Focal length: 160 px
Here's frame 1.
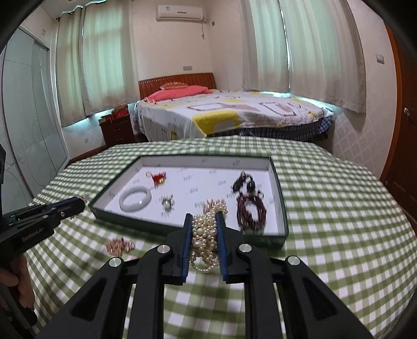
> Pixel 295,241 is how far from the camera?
Roughly 18.8cm.
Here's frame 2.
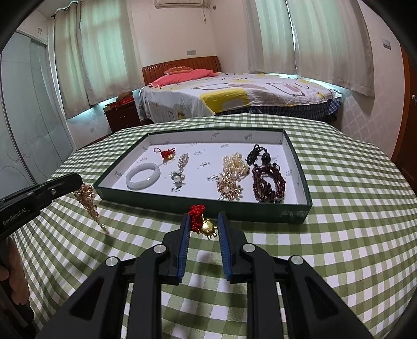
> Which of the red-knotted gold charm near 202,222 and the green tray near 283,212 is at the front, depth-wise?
The red-knotted gold charm.
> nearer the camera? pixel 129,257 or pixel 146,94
Pixel 129,257.
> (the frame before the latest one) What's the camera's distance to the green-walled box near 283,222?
Roughly 18.8cm.
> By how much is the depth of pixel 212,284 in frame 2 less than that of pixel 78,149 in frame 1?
189.4cm.
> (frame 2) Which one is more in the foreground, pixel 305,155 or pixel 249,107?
Pixel 305,155.
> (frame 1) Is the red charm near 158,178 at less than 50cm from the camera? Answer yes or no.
Yes.
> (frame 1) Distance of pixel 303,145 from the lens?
Roughly 51.1cm.
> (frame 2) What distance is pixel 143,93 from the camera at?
Roughly 180.4cm.
